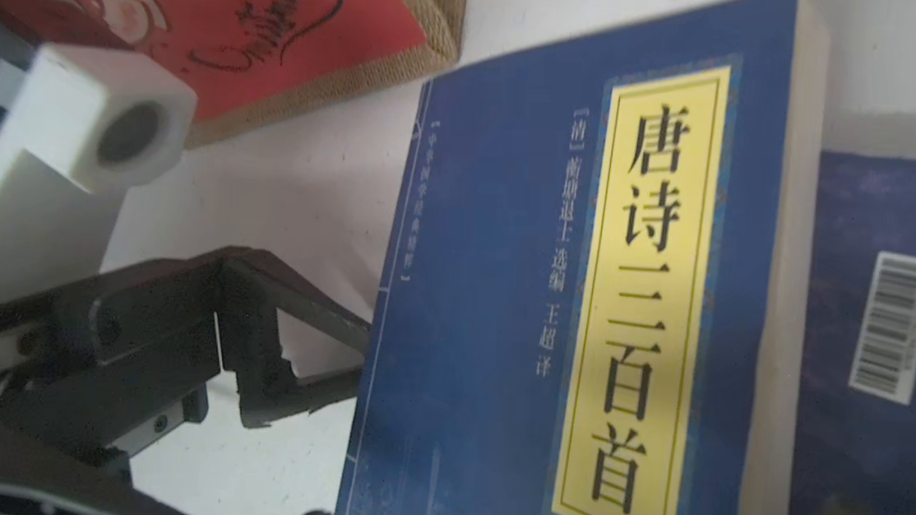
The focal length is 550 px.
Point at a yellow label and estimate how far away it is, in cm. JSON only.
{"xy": [645, 308], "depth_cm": 11.6}
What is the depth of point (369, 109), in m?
0.252
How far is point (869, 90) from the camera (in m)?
0.136
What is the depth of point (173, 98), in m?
0.157
